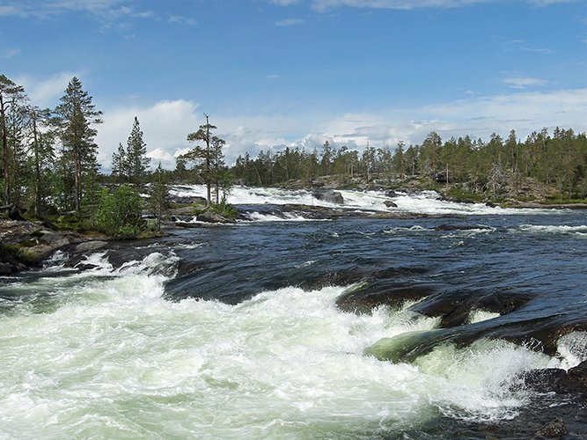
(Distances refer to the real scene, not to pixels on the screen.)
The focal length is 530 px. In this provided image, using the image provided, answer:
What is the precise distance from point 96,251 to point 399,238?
20.8m

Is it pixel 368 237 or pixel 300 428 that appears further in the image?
pixel 368 237

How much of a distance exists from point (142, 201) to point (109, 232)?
12.2 ft

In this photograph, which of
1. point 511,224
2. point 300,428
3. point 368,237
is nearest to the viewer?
point 300,428

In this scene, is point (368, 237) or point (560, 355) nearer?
point (560, 355)

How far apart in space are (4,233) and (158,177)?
44.3 ft

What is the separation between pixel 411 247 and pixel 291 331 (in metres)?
17.4

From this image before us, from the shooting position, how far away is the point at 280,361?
13.6 metres

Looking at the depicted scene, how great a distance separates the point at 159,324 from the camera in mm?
18482

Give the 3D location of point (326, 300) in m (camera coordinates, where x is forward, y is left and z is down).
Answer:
(19.31, -1.24, 2.95)

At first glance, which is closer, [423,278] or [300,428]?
[300,428]

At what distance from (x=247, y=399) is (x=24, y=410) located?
455 centimetres

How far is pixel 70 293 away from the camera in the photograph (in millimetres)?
23746

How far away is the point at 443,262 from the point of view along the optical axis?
2502cm

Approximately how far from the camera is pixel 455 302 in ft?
53.2

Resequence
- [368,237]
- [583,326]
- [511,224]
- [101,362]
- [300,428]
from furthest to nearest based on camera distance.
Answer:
[511,224] → [368,237] → [101,362] → [583,326] → [300,428]

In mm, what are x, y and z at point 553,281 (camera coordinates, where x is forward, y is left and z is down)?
(19315, -9875, 2321)

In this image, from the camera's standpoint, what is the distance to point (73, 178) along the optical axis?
52.8 meters

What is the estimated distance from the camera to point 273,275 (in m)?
24.2

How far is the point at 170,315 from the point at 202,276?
5733 mm

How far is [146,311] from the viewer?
20.6 m

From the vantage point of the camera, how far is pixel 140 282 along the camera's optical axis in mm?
25885

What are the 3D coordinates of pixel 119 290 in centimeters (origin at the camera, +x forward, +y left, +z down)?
(2442, 780, 319)
